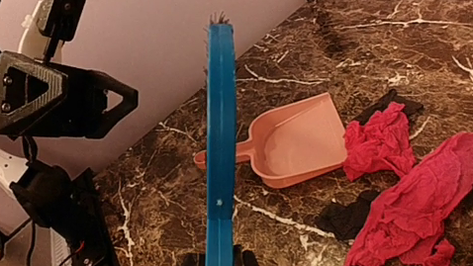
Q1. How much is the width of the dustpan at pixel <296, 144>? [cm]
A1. 14.1

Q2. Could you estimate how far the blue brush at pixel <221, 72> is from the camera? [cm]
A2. 9.4

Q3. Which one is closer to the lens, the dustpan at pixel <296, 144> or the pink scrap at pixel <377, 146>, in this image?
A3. pink scrap

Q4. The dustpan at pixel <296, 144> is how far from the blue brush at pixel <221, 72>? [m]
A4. 0.371

